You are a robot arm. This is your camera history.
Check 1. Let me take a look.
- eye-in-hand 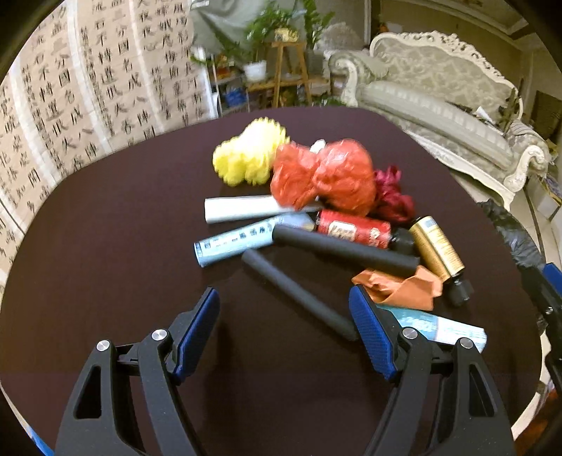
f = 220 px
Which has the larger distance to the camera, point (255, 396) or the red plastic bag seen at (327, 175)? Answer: The red plastic bag seen at (327, 175).
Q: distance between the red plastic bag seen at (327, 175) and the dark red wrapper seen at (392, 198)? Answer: 5.0cm.
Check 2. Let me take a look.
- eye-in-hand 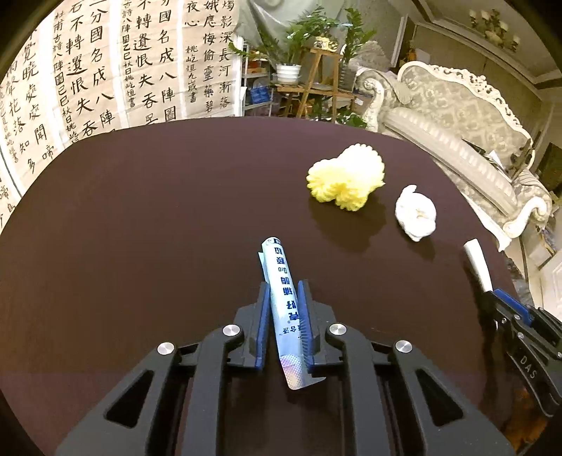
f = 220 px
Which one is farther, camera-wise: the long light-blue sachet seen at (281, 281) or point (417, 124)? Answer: Point (417, 124).
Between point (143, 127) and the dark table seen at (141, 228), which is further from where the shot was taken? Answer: Point (143, 127).
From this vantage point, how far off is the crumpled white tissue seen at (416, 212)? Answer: 16.7cm.
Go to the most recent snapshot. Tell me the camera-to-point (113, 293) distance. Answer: 11.3cm.
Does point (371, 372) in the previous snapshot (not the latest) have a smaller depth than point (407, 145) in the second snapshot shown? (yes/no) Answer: Yes.
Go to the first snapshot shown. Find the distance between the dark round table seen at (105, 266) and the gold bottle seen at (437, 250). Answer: 26.6cm.
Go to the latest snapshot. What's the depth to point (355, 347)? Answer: 6.7cm.
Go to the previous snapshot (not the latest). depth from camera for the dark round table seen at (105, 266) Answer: 14.4cm.
